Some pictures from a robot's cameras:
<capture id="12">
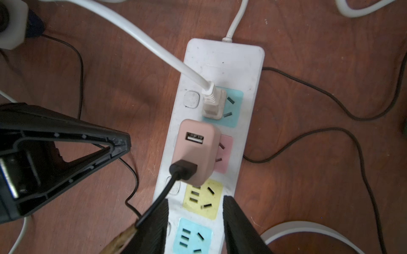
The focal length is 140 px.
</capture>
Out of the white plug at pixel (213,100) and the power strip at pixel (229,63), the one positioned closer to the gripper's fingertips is the white plug.
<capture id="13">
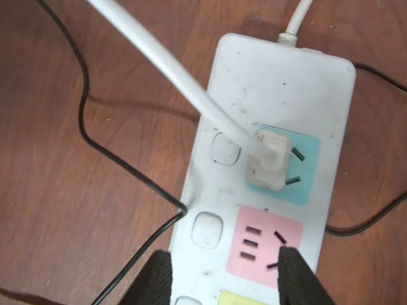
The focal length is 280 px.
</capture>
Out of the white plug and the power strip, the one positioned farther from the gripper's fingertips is the power strip.
